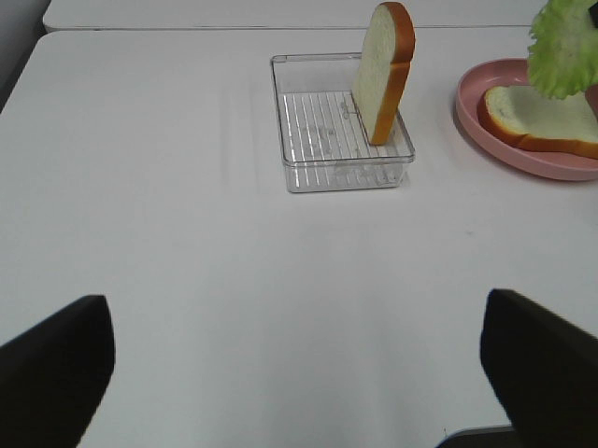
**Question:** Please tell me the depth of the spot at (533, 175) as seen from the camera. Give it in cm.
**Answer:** That's 50.6 cm.

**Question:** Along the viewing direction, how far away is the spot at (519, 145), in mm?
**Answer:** Close to 516 mm.

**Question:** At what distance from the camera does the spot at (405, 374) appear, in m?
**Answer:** It's about 0.357 m away.

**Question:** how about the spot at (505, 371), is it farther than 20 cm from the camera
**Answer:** No.

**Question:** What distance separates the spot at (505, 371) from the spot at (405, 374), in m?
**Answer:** Roughly 0.266 m.

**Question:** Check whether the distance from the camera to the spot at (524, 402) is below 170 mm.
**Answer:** Yes.

